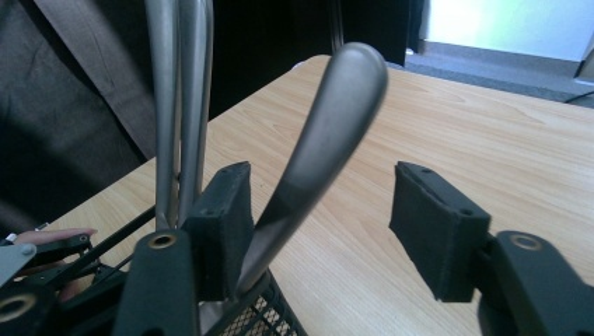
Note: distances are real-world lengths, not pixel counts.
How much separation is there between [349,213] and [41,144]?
3.463 feet

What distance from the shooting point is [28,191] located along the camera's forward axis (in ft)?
3.103

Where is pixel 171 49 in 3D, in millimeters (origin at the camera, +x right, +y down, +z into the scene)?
(-50, -47, 122)

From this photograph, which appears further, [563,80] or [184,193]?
[563,80]

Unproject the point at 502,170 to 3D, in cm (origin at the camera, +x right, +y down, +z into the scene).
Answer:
(20.0, 0.3, 29.3)

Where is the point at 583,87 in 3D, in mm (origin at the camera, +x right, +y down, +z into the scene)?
(1215, -339, 1283)

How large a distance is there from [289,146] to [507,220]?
0.792 feet

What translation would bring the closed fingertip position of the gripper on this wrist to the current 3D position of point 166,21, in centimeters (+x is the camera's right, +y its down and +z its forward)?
(-6.0, -6.4, 0.7)

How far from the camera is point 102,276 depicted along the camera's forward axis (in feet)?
0.817

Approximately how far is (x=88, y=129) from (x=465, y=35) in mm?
1783

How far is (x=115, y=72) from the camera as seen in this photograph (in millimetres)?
1004

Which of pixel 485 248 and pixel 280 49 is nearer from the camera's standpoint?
pixel 485 248

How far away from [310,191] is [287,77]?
1.594ft

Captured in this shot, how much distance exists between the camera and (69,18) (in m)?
0.875

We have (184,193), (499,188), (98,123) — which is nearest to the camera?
(184,193)

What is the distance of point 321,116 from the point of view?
7.3 centimetres

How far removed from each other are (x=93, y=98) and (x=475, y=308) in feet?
3.788

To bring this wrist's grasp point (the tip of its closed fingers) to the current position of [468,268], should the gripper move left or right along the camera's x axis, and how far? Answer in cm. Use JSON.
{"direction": "right", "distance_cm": 3.3}

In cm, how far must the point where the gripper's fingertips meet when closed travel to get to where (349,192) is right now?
20.6

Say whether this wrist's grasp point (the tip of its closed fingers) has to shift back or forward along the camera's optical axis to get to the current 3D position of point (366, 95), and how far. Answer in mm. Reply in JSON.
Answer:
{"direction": "back", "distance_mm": 44}

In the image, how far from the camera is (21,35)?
0.821 metres

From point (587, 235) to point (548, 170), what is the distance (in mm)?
72

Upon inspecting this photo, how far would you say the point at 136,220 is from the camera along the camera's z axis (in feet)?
0.521

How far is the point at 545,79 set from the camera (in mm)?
1380

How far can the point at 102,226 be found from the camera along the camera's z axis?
13.94 inches

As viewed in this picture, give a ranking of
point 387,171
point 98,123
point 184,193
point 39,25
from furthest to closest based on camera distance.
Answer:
1. point 98,123
2. point 39,25
3. point 387,171
4. point 184,193

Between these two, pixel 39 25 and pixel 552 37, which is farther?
pixel 552 37
